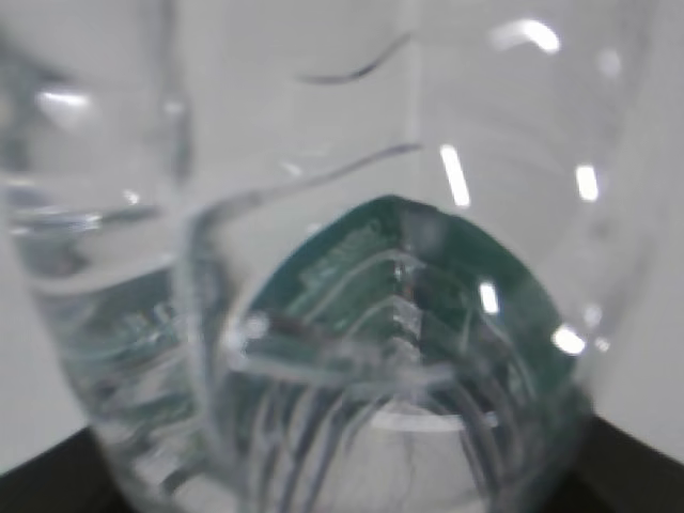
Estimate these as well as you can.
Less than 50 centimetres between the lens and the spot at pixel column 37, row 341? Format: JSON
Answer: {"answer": true}
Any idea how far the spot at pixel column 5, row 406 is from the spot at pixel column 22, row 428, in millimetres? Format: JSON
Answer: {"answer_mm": 20}
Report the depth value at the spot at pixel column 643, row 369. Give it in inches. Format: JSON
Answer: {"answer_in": 10.2}
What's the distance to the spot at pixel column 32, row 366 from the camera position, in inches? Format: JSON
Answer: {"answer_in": 11.6}
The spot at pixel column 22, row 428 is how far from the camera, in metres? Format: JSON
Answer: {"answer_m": 0.292}
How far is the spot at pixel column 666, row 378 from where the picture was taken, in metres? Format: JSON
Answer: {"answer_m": 0.253}
